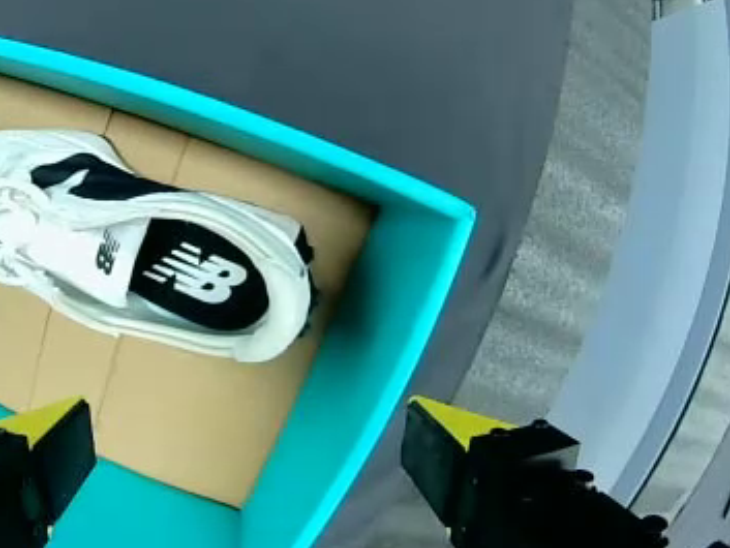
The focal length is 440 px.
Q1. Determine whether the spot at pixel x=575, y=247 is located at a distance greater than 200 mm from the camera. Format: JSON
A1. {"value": true}

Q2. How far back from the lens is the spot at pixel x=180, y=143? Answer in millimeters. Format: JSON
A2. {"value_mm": 276}

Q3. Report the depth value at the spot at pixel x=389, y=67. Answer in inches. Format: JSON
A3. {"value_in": 12.1}

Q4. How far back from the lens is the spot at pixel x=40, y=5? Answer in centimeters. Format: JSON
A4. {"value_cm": 23.0}

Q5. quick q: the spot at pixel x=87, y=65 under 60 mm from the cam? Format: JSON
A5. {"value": false}

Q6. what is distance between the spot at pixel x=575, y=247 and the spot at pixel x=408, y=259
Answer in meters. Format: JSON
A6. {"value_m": 0.232}

